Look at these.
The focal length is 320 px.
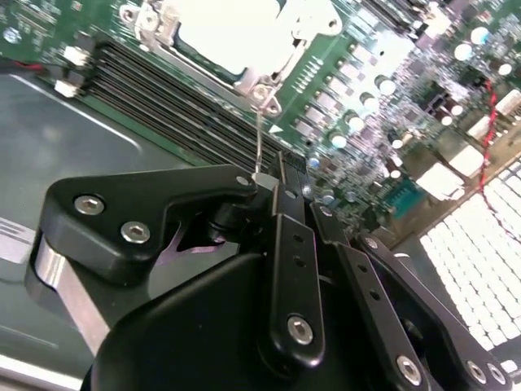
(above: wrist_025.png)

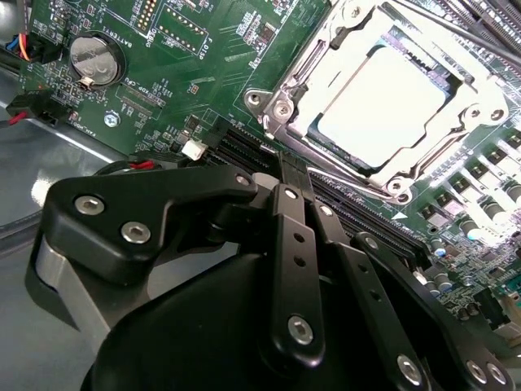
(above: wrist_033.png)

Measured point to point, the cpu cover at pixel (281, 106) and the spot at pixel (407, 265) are 12.0 centimeters apart.
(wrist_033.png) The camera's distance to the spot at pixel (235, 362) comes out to 6.1 centimeters.
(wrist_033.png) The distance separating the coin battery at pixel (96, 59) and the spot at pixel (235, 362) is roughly 13.3 centimeters.
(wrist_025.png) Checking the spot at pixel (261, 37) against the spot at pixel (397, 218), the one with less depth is the spot at pixel (261, 37).
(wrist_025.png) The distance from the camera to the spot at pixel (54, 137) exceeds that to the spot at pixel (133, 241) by 12.8 centimeters.
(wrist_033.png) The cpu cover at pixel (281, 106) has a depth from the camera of 14.2 centimeters.
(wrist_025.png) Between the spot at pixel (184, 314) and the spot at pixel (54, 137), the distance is 18.6 centimeters.
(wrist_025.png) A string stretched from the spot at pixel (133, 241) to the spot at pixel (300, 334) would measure 4.1 centimeters.
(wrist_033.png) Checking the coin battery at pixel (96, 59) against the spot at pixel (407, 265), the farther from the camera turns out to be the spot at pixel (407, 265).
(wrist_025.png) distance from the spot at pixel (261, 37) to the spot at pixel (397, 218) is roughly 14.9 centimeters
